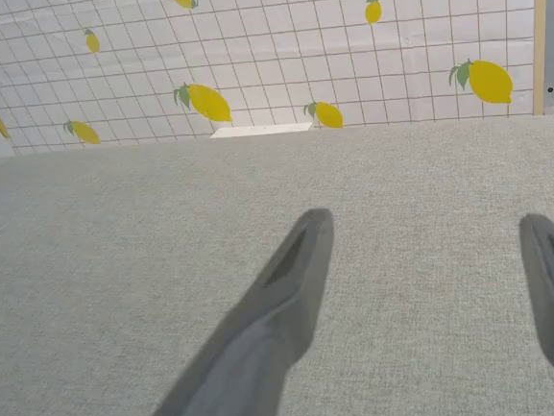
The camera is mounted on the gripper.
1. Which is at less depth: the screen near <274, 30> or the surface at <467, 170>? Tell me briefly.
The closer one is the surface at <467, 170>.
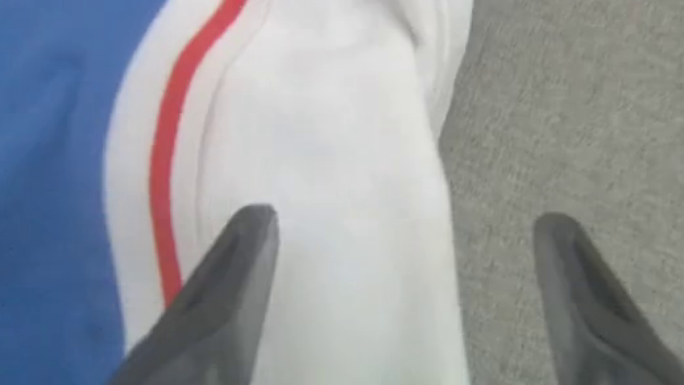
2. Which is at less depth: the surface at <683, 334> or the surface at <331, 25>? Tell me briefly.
The closer one is the surface at <683, 334>.
